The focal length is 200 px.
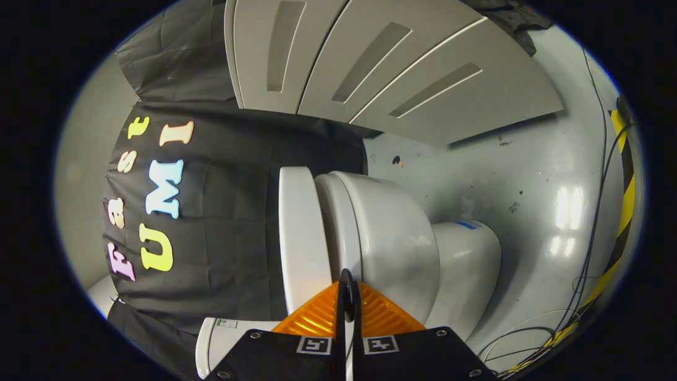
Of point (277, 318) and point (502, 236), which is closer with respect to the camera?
point (502, 236)

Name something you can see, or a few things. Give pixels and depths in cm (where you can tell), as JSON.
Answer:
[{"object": "yellow-and-black striped hazard tape strip", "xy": [626, 196]}, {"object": "grey three-panelled cabinet", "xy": [384, 60], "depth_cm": 22.1}, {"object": "glossy pale grey floor", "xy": [532, 172]}, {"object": "black cloth wall", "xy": [229, 215], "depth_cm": 93.4}]

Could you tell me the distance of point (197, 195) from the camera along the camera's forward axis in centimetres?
91.1

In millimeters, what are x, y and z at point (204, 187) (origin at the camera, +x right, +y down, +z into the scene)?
(-729, -29, 929)

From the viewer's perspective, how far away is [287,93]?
12.84 inches

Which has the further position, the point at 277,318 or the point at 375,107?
the point at 277,318

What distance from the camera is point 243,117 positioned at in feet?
3.355

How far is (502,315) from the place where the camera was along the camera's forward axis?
284mm

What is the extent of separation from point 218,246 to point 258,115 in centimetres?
84.1

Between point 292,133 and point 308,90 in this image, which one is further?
point 292,133

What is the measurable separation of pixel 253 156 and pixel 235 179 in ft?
0.561

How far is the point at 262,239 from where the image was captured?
3.102ft

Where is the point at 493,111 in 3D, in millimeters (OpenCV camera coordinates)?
(284, -176, 271)

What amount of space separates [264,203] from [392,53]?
3.106ft

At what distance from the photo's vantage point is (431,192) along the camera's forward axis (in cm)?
64.3

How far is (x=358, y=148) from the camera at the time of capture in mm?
1197

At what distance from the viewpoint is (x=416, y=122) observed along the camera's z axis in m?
0.389

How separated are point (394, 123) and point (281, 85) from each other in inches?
9.87
